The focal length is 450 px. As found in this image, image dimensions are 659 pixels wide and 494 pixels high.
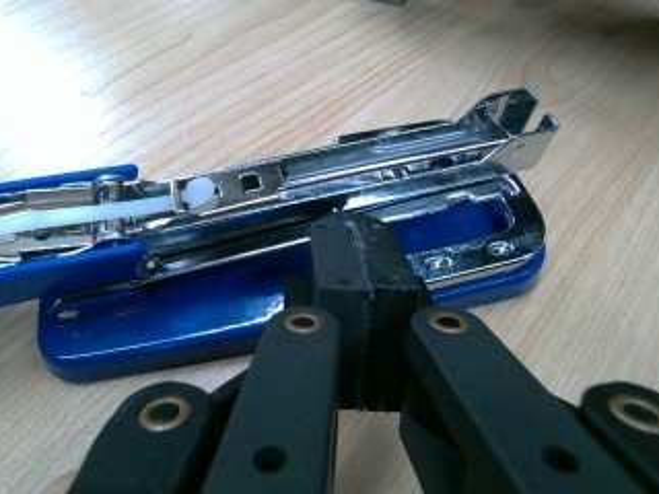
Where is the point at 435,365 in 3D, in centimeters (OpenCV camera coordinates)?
(1.5, 1.7, 6.4)

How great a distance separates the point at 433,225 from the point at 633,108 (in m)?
0.116

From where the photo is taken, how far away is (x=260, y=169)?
0.104 m

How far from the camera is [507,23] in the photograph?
208 mm

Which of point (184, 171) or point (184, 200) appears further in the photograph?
point (184, 171)

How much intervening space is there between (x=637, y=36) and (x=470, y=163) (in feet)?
0.511

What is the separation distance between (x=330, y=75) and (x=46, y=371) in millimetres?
142

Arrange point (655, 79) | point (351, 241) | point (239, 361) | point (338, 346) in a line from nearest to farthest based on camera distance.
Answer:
point (338, 346) → point (351, 241) → point (239, 361) → point (655, 79)

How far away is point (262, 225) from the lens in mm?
103

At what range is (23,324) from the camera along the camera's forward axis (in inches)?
4.39

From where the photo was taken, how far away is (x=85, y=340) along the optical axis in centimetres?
10.0

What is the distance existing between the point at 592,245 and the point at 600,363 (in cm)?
3.8

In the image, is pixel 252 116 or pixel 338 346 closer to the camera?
pixel 338 346

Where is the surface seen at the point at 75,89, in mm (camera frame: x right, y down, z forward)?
(-97, -60, 165)

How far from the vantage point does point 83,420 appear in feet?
0.328

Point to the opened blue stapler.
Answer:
(279, 299)

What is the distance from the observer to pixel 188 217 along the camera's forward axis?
0.097 meters

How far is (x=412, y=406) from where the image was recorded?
74 mm
